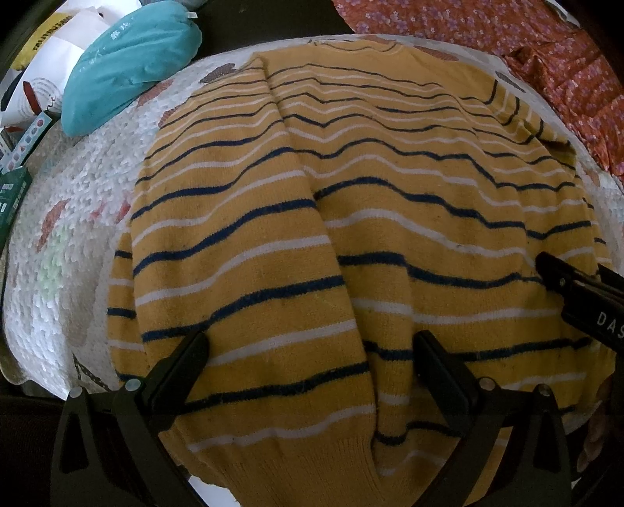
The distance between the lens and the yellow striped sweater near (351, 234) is eleven centimetres.
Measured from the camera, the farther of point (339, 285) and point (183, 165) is point (183, 165).
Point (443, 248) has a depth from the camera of eleven centimetres.
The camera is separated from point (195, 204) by thirteen centimetres.
